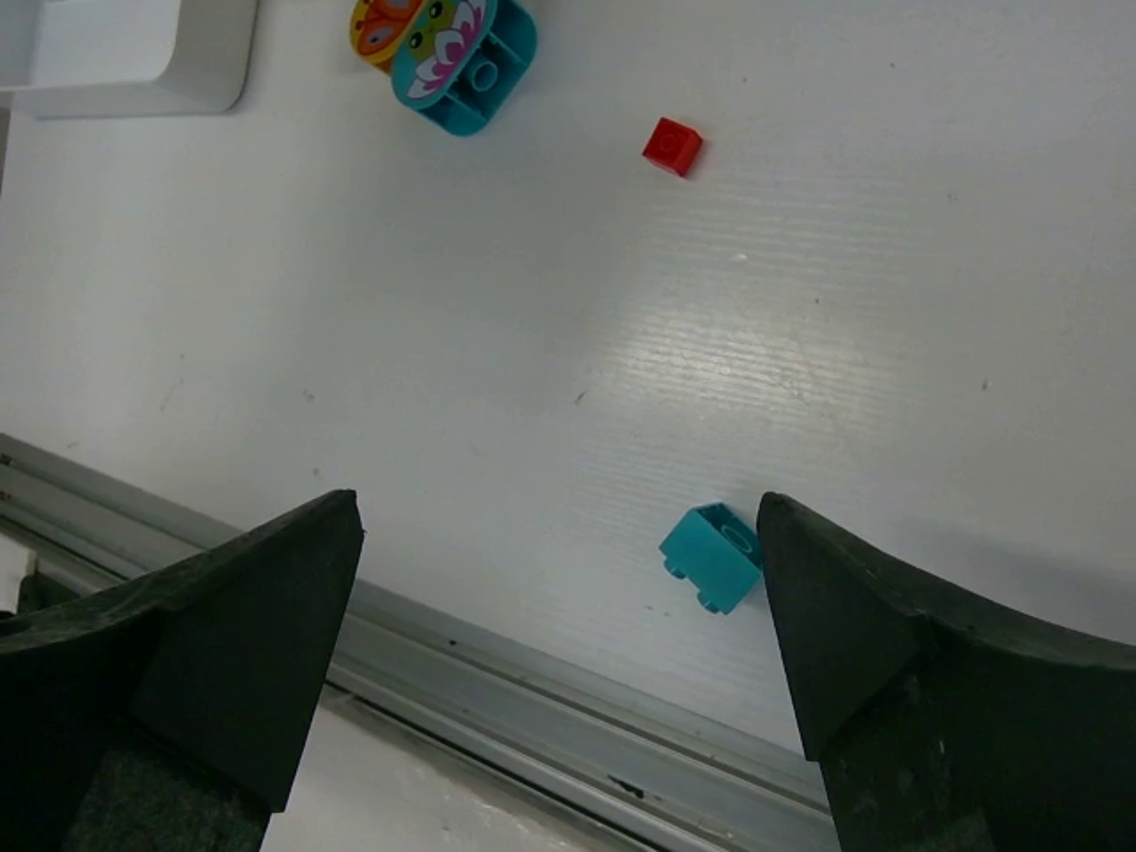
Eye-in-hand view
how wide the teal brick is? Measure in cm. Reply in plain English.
I'd estimate 3.1 cm.
